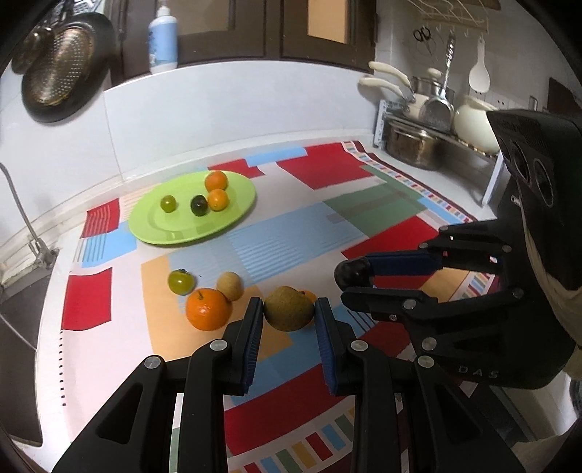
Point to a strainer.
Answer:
(62, 73)

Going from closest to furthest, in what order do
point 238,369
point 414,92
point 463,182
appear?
point 238,369
point 414,92
point 463,182

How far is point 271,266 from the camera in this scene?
0.255 m

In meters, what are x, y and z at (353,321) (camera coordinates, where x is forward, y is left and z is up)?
(0.202, -0.063, -0.072)

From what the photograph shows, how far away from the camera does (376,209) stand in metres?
0.351

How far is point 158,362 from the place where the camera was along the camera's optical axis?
0.062 meters

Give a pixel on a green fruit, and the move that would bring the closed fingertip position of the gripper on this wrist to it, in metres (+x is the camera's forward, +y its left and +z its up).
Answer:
(181, 281), offset (0.077, 0.109, 0.000)

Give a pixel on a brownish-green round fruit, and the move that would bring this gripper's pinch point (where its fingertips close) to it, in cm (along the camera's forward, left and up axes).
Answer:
[288, 308], offset (-2.0, 0.0, 0.3)

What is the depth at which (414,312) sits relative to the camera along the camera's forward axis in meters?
0.096

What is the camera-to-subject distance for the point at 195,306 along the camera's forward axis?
175mm

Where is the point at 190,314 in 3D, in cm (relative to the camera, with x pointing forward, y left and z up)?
(17.5, 8.5, -5.9)

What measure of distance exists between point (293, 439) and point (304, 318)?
0.106 m

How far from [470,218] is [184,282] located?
20.45 inches

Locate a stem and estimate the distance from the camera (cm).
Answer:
[200,296], 17.9 cm

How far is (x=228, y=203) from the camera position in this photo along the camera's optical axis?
1.121 ft

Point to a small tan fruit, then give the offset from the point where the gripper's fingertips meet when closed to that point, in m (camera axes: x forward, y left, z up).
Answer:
(230, 286), offset (0.075, 0.055, -0.002)

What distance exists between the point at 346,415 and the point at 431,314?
4.42 inches

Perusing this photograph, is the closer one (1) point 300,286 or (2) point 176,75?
(1) point 300,286

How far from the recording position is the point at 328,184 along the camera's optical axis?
412 mm

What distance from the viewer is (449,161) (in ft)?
1.911

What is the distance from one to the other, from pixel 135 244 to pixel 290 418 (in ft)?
0.994

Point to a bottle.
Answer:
(163, 40)

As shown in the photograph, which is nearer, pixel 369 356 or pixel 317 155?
pixel 369 356
